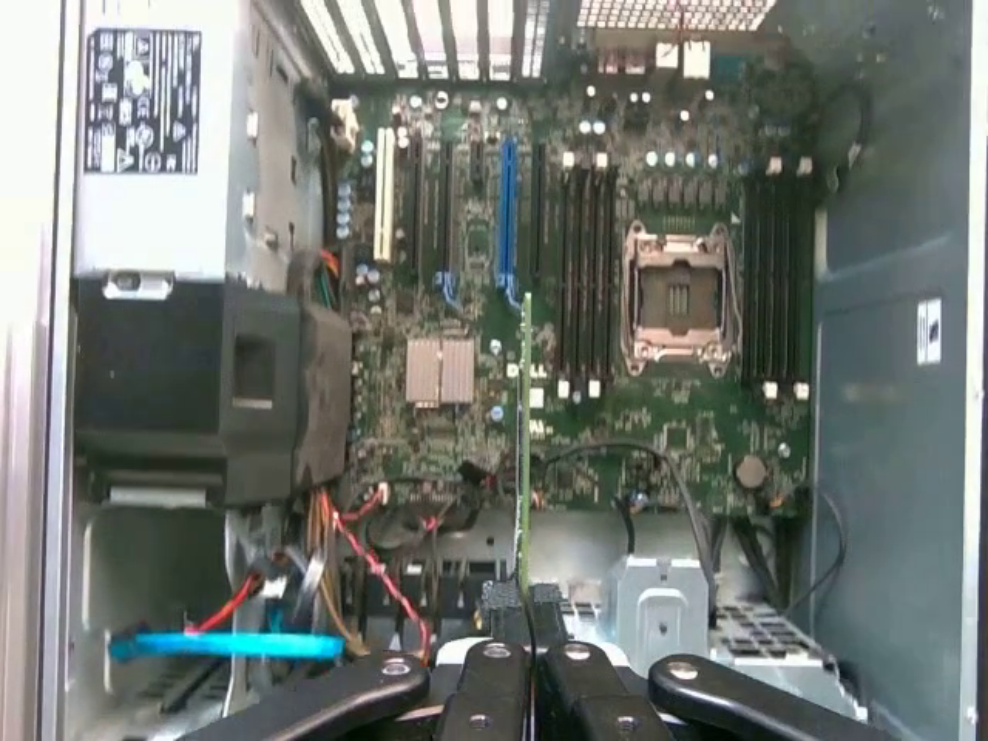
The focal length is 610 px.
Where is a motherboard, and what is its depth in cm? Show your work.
Pixel: (636, 201)
Edges: (340, 284), (811, 284)
Apparent size = 811 - 340 = 471 px
Physical size ≈ 31.3 cm
Distance from the camera = focal length · physical size / apparent size = 610 · 31.3 / 471 = 40.5 cm
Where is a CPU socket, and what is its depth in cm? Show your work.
Pixel: (681, 315)
Edges: (680, 235), (680, 360)
Apparent size = 360 - 235 = 125 px
Physical size ≈ 8.4 cm
Distance from the camera = focal length · physical size / apparent size = 610 · 8.4 / 125 = 41.0 cm
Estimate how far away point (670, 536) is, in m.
0.417
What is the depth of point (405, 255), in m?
0.408
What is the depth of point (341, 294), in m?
0.389
